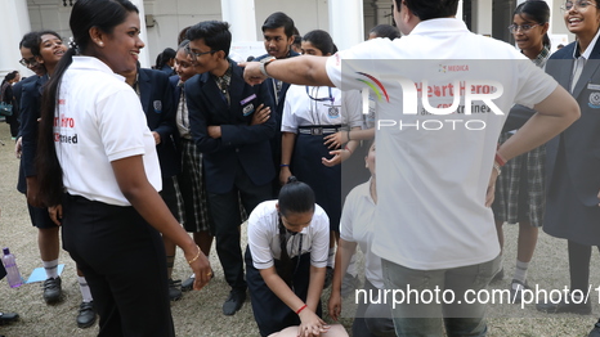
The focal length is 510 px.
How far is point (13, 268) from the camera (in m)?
3.48
